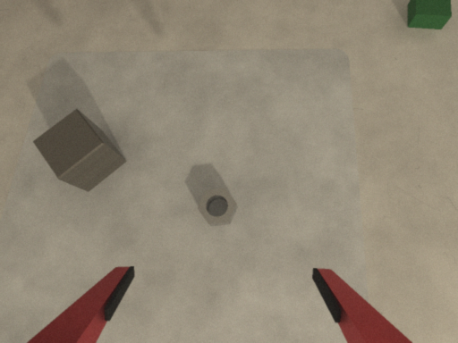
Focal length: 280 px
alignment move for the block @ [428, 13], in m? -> 0.220 right / 0.178 up
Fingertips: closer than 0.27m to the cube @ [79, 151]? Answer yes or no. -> Yes.
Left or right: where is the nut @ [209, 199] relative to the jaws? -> left
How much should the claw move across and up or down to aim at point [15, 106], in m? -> 0.250 left / 0.081 up
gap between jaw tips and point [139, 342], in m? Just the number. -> 0.171
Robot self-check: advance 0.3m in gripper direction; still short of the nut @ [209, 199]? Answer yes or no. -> No.
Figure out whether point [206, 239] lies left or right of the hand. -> left
